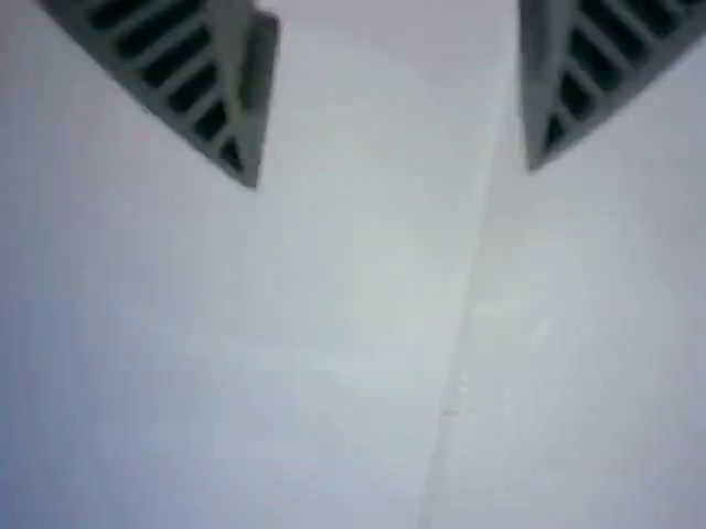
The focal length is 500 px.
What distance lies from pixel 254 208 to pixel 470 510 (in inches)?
4.67

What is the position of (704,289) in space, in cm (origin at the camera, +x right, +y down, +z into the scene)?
(12.9, 1.1, 17.9)

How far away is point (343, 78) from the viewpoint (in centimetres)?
19.0

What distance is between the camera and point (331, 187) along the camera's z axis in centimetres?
17.9

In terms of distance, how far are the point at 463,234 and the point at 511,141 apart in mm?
46

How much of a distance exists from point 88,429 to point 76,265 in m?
0.05

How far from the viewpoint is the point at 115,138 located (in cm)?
17.6

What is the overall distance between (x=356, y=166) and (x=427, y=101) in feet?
0.13

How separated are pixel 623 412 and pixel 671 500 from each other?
0.097ft

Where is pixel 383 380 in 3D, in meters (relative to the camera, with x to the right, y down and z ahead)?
(0.014, 0.039, 0.161)

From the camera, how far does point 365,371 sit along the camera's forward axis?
162mm

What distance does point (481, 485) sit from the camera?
6.11 inches

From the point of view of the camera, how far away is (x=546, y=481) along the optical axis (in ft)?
0.52

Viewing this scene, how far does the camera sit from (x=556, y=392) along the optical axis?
16.5cm

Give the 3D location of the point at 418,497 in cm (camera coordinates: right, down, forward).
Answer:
(2.3, 7.3, 15.3)

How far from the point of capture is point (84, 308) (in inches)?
6.41

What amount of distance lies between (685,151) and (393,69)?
117mm

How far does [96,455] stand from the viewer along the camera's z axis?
149 mm
